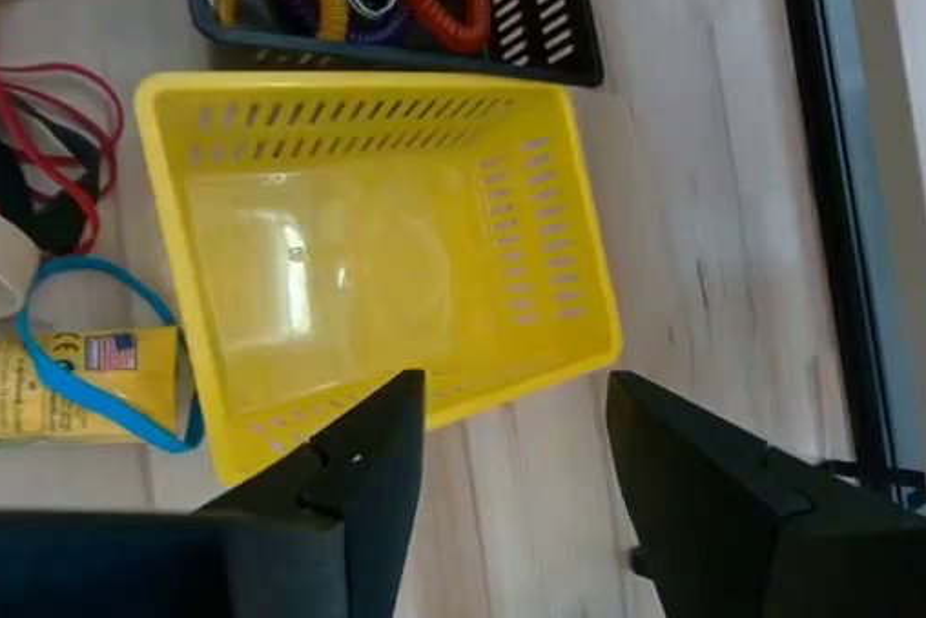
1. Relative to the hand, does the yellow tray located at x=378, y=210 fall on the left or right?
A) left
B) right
A) left
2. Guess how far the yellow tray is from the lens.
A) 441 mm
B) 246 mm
B) 246 mm
